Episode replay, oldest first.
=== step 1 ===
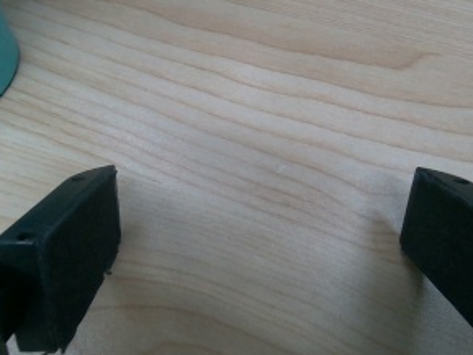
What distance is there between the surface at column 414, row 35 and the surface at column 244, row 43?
about 6.8 centimetres
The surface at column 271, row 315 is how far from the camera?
about 9.5 centimetres
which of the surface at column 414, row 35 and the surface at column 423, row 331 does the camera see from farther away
the surface at column 414, row 35
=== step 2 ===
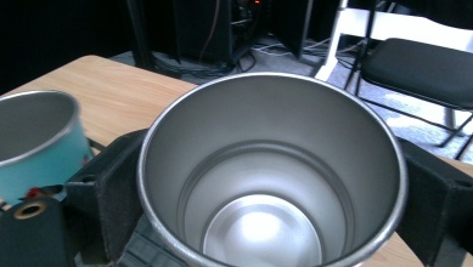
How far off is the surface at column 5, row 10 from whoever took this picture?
about 105.8 centimetres
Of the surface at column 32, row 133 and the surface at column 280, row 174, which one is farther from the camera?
the surface at column 32, row 133
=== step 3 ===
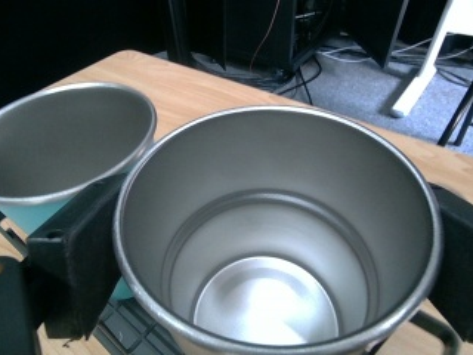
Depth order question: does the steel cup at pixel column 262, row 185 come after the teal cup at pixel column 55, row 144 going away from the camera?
nope
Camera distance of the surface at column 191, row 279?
about 11.4 centimetres
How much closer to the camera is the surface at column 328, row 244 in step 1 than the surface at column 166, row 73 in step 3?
41.8 centimetres
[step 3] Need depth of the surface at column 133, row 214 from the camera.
about 8.2 centimetres
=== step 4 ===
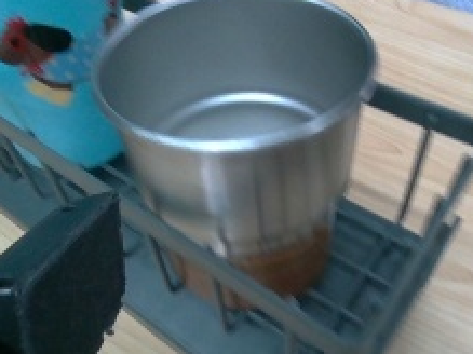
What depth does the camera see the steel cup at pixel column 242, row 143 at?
about 11.7 centimetres
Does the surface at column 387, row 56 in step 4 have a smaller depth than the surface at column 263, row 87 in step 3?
yep
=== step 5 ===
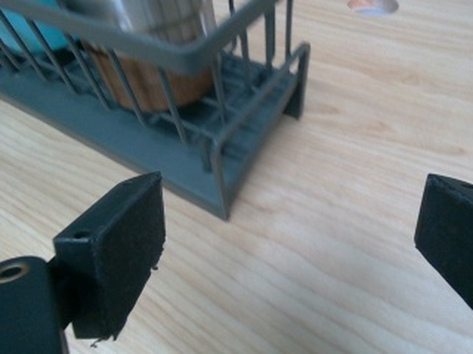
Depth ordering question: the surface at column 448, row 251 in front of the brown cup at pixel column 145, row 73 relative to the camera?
yep
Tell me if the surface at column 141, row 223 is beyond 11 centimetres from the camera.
nope
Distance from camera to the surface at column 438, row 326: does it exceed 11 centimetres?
yep
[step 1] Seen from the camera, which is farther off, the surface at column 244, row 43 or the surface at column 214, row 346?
the surface at column 244, row 43
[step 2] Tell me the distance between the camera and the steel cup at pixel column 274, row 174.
about 12.0 centimetres
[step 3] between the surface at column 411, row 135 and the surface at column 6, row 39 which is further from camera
the surface at column 411, row 135
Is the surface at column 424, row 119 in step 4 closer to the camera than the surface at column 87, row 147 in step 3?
yep
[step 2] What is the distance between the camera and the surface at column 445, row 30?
about 134.2 centimetres
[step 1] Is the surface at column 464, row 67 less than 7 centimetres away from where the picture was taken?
nope
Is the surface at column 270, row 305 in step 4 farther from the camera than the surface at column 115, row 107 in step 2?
nope
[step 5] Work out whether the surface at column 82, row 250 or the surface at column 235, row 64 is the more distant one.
the surface at column 235, row 64
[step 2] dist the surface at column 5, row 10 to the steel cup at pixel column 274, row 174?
about 144.8 centimetres
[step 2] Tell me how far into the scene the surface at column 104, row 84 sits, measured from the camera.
about 52.8 centimetres
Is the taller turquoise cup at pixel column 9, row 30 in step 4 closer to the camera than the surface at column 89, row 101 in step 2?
yep
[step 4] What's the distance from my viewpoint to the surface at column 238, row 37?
about 18.0 centimetres
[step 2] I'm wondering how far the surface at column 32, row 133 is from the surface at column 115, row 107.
about 25.1 centimetres
